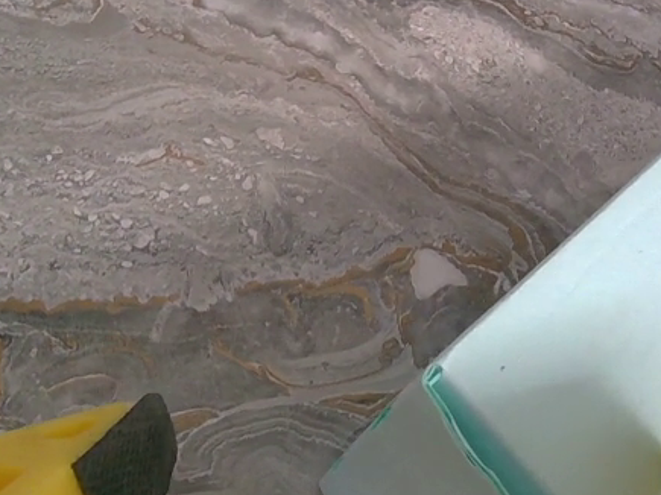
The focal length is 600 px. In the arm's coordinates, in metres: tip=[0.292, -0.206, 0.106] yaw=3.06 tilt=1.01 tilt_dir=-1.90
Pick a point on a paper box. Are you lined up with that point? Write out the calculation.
Paper box: pixel (512, 462)
Going straight down, the gripper lands at: (296, 485)
Error right in the image: about 0.012 m
Error up in the image: about -0.004 m
Image right, in the arm's axes = (cos(yaw), sin(yaw)) = (cos(3.06), sin(3.06)) = (-0.997, 0.082)
Image up, in the arm's axes = (-sin(yaw), cos(yaw)) = (-0.082, -0.997)
Move = error right * image right + error up * image up = 0.012 * (-0.997, 0.082) + (-0.004) * (-0.082, -0.997) = (-0.012, 0.005) m
New position = tip + move = (0.292, -0.206) + (-0.012, 0.005) = (0.280, -0.201) m
Length of the move = sqrt((-0.012)^2 + 0.005^2) = 0.013 m
Lined up (within 0.02 m)? 0.013 < 0.02, so yes
